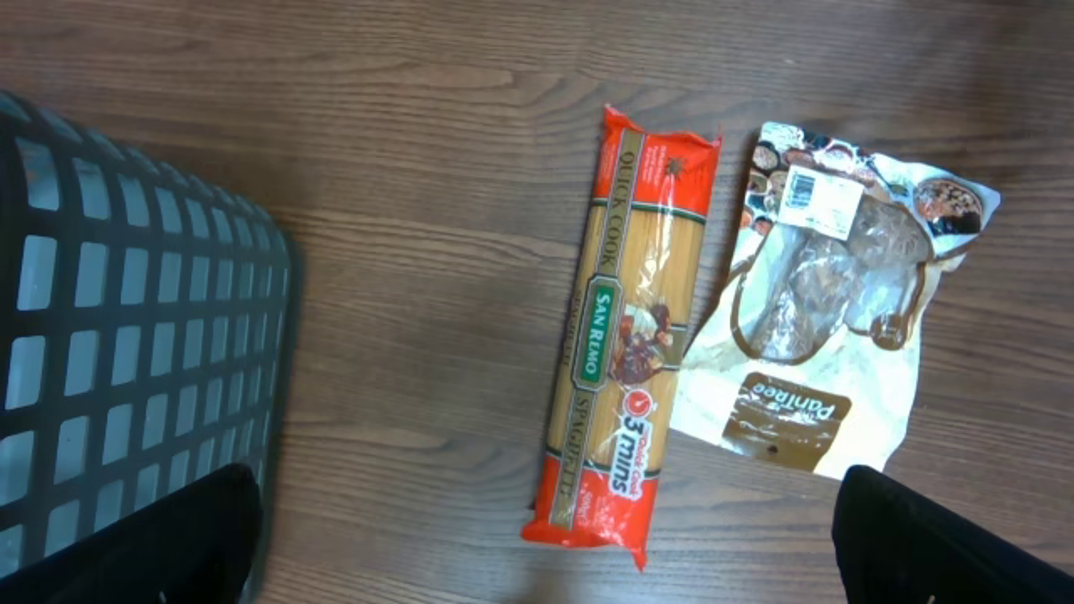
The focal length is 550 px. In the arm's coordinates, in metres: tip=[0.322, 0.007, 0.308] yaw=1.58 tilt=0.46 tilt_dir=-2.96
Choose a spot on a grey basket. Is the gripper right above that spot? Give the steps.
Grey basket: at (146, 265)
Going straight down, the gripper lands at: (573, 352)
Offset right in the image: about -0.191 m
Offset up in the image: about 0.050 m
Image right, in the arm's axes = (cos(yaw), sin(yaw)) = (cos(1.58), sin(1.58)) = (-0.009, 1.000)
Image up, in the arm's axes = (-sin(yaw), cos(yaw)) = (-1.000, -0.009)
Move = offset right * image right + offset up * image up = -0.191 * (-0.009, 1.000) + 0.050 * (-1.000, -0.009) = (-0.048, -0.191) m
New position = tip + move = (0.322, 0.007) + (-0.048, -0.191) = (0.274, -0.184) m
Length of the move = sqrt((-0.048)^2 + (-0.191)^2) = 0.197 m
Lined up (within 0.02 m)? 0.197 >= 0.02, so no
